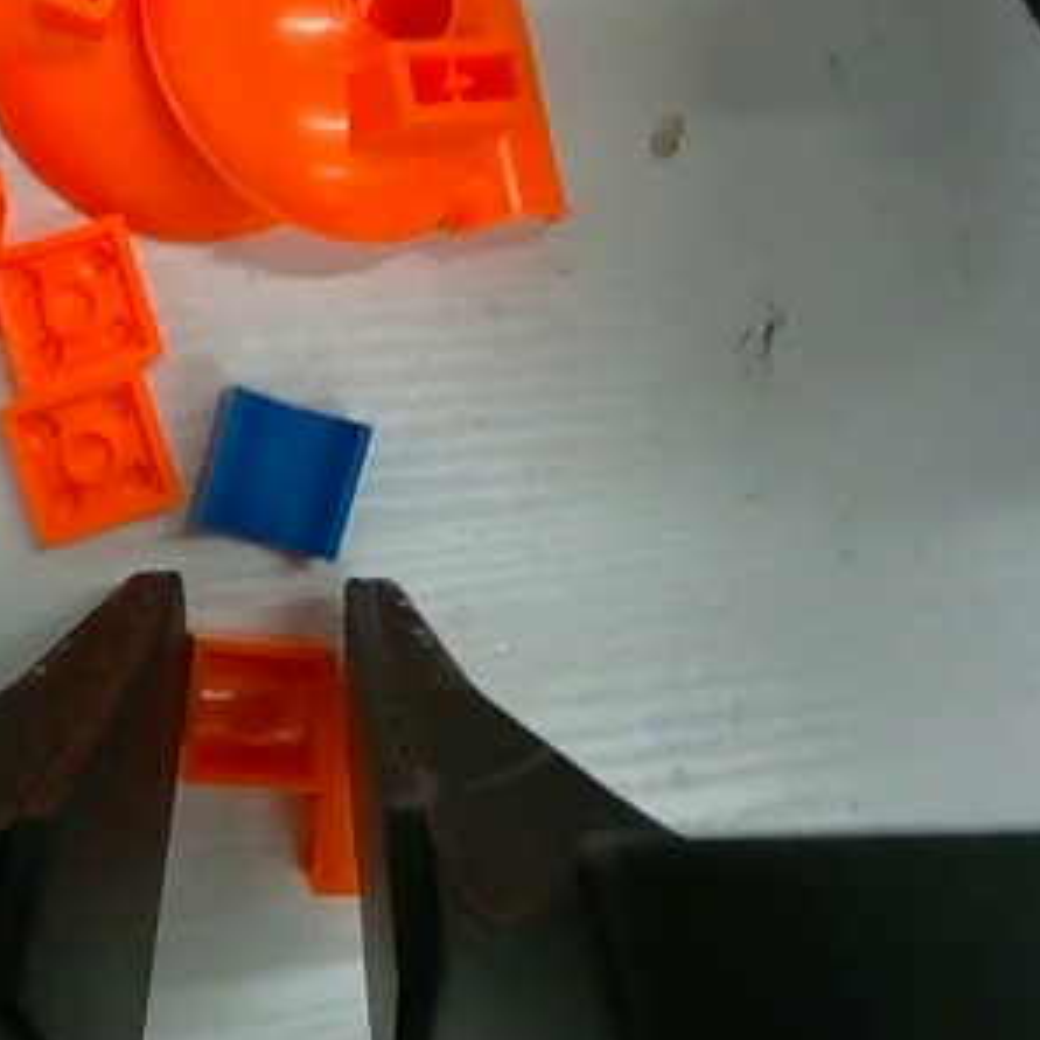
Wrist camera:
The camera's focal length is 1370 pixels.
If the camera turned toward the blue brick at (x=281, y=470) and badly overshot, from which edge of the view would the blue brick at (x=281, y=470) leave, left or right?
=> right
With scissors working up from the picture's bottom, which of the blue brick at (x=281, y=470) or the small orange brick at (x=250, y=712) do they reach first?
=> the small orange brick
If the robot grabbed at the view's centre and missed the small orange brick at (x=250, y=712), on which side of the small orange brick at (x=250, y=712) did that attempt land, left or right?
=> right
